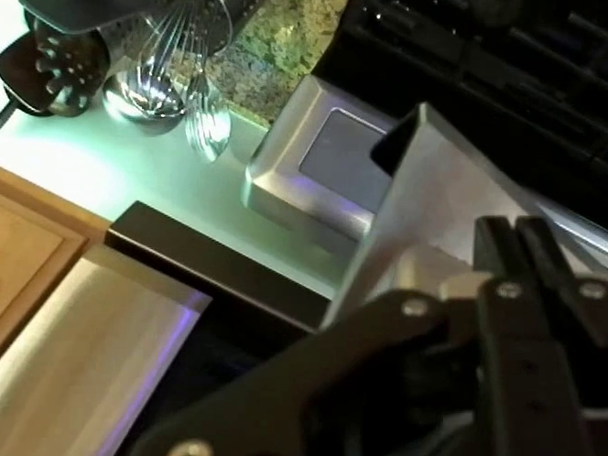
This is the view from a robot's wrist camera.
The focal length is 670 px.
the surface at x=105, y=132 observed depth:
93.2 cm
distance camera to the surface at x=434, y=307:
11.9 cm
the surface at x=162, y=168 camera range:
92.3 cm
